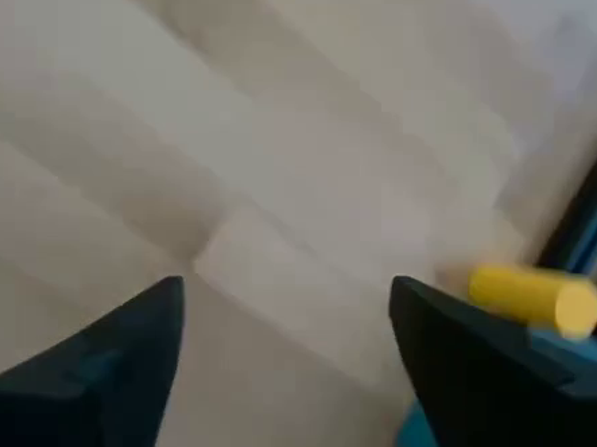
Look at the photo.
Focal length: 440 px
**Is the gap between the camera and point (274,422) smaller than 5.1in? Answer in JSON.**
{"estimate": false}

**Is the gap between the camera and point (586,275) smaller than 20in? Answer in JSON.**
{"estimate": true}

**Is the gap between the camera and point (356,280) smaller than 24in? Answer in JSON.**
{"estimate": true}

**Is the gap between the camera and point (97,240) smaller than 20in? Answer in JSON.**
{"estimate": true}

